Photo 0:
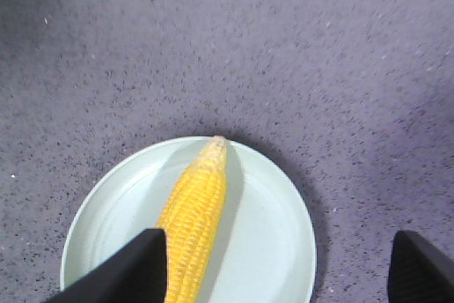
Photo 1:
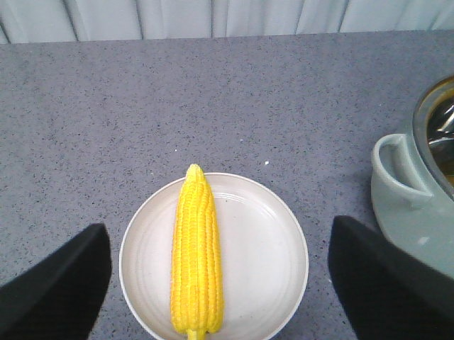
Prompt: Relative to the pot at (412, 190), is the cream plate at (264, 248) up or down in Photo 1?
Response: down

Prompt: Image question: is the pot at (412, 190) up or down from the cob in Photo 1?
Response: up

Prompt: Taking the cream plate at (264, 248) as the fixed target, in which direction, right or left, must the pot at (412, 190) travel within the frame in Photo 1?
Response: left

